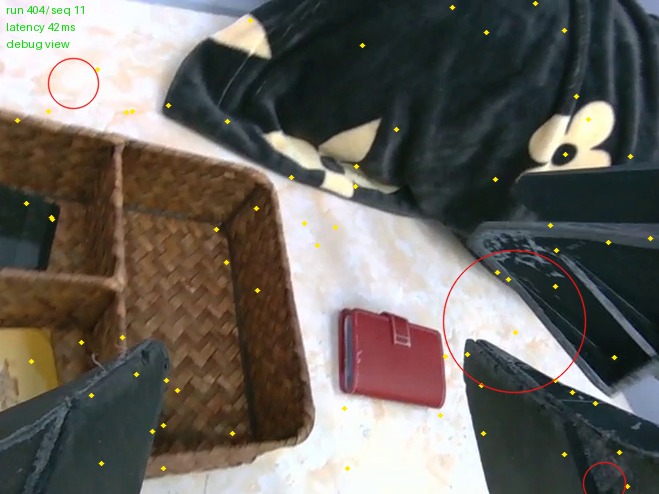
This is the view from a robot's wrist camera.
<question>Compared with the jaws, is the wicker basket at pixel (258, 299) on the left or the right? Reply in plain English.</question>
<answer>To bring the tool in line with the wicker basket at pixel (258, 299), nudge it left.</answer>
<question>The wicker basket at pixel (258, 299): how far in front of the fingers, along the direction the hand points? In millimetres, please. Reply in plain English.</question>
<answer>The forward distance from the fingertips along the gripper's pointing direction to the wicker basket at pixel (258, 299) is 148 millimeters.</answer>
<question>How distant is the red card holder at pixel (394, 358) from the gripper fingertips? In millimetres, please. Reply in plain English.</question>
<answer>The separation between the fingertips and the red card holder at pixel (394, 358) measures 306 millimeters.</answer>
